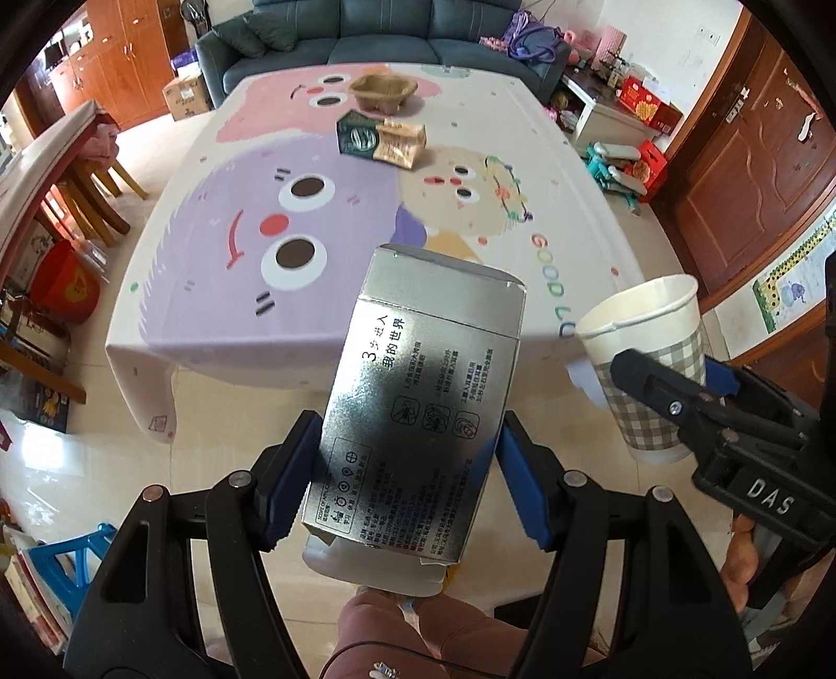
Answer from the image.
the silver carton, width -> About 5.6 cm.
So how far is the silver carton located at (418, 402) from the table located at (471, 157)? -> 41.8 cm
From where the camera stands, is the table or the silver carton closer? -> It looks like the silver carton is nearer.
